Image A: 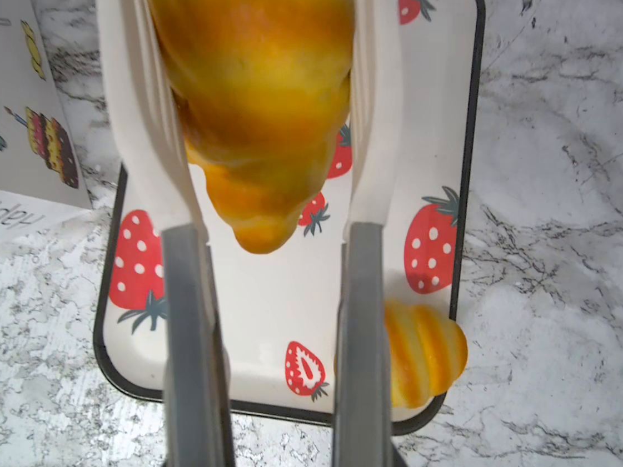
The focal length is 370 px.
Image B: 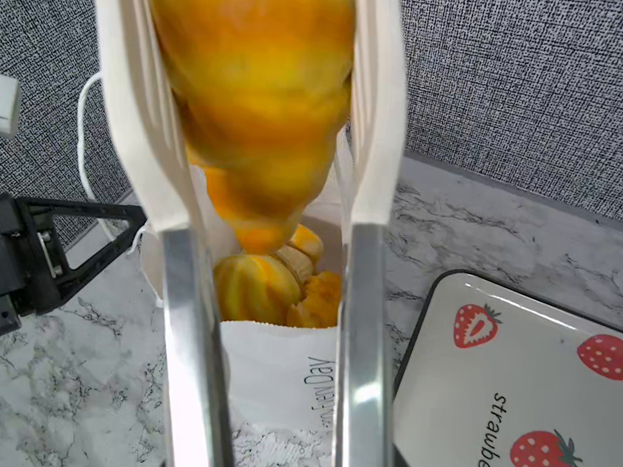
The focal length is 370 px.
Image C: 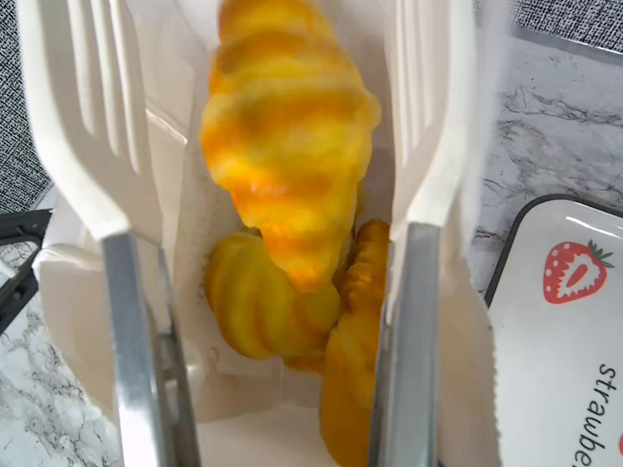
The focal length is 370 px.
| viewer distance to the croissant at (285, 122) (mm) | 153 |
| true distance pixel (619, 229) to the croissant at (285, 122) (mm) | 353 |
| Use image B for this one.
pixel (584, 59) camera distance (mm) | 469 |
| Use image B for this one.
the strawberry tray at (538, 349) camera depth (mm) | 448 |
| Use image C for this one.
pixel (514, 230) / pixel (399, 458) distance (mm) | 342 |
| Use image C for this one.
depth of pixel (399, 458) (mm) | 61 |
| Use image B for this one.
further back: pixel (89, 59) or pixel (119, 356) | pixel (89, 59) |
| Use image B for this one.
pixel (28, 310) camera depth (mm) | 214 |
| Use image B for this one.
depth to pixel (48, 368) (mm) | 471 |
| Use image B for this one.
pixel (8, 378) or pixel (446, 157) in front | pixel (8, 378) |
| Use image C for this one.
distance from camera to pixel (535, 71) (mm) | 429 |
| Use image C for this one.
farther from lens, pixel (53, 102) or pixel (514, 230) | pixel (514, 230) |
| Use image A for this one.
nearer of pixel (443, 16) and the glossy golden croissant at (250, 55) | glossy golden croissant at (250, 55) |
